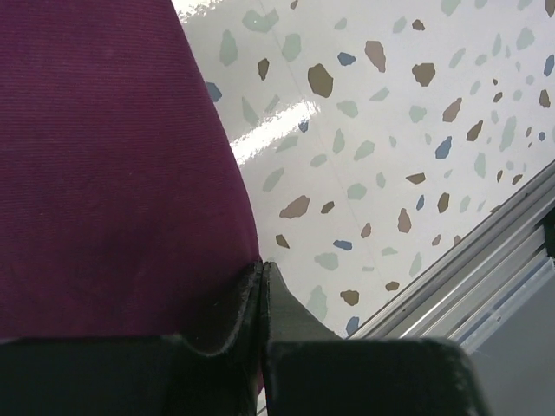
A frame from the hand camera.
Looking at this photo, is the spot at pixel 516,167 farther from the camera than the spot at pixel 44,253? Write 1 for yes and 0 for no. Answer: 1
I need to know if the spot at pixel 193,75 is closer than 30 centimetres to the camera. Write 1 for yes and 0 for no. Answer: 1
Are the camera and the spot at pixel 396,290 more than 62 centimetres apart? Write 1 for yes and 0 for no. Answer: 0
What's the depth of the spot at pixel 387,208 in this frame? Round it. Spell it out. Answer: Twenty-four centimetres.
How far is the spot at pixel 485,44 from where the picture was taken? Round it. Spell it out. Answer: Twenty-three centimetres.
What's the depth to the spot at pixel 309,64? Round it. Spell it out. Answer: Eighteen centimetres.
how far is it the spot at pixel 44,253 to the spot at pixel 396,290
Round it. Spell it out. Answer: Twenty-three centimetres.
